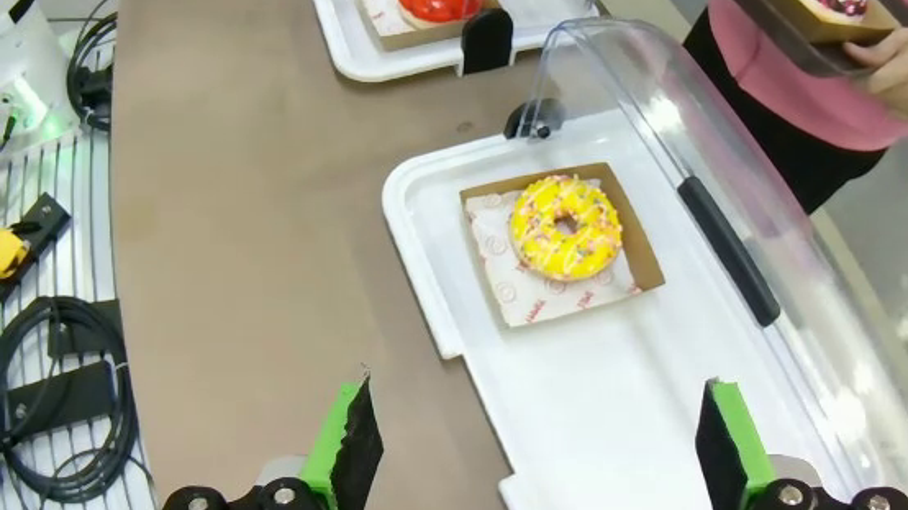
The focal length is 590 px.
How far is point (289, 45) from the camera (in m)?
0.596
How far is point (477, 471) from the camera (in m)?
0.418
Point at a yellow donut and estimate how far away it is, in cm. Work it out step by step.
Pixel: (577, 255)
Edges: (510, 227), (620, 227)
Span in pixels = 620 − 510 = 110 px
Physical span ≈ 9.3 cm
Depth = focal length × physical span / span in pixels = 590 × 9.3 / 110 = 49.9 cm
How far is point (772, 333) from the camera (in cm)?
29.6
